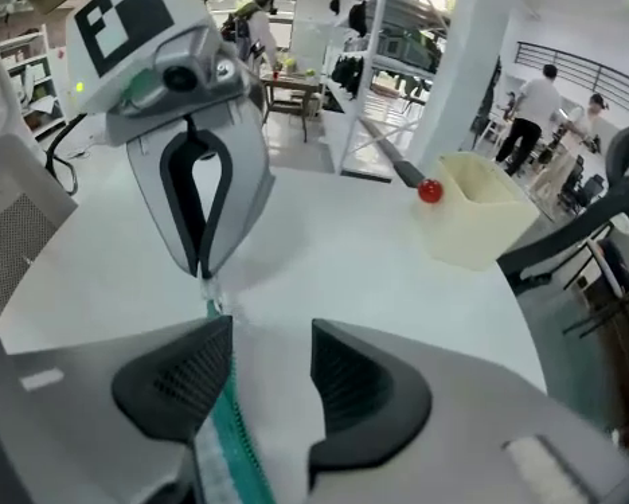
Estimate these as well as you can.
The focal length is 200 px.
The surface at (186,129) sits 0.088 metres from the camera.
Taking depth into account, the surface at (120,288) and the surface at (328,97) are 4.033 metres apart.
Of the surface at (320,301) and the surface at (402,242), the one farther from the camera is the surface at (402,242).
